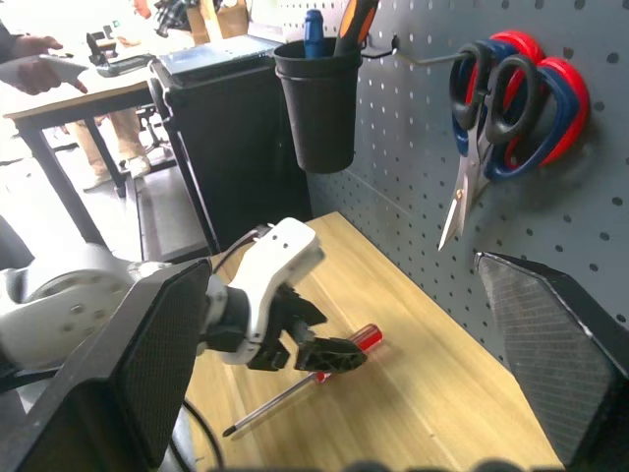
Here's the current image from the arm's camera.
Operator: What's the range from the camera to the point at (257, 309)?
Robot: About 0.303 meters.
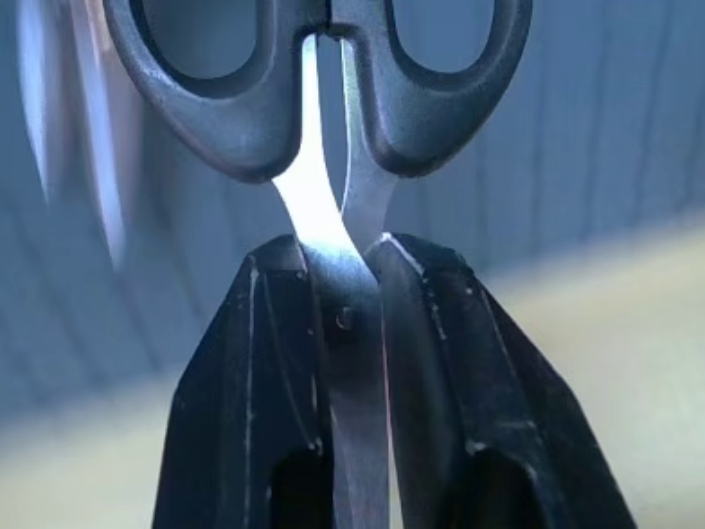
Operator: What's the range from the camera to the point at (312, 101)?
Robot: About 0.095 meters.
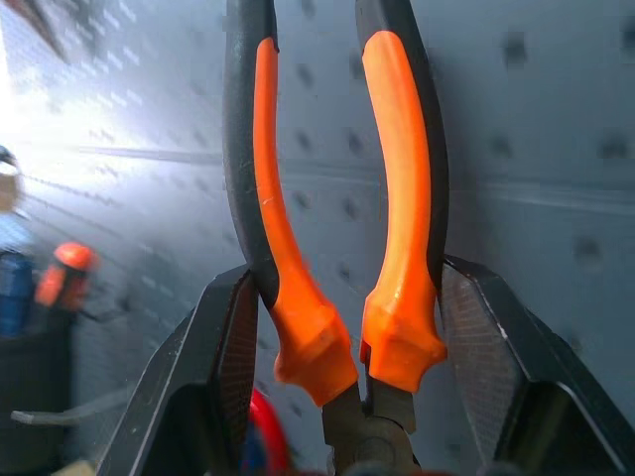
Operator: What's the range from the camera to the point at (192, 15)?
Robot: About 0.191 meters.
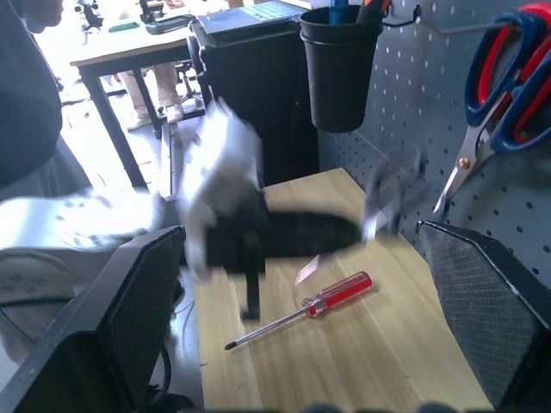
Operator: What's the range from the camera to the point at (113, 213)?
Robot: About 0.224 meters.
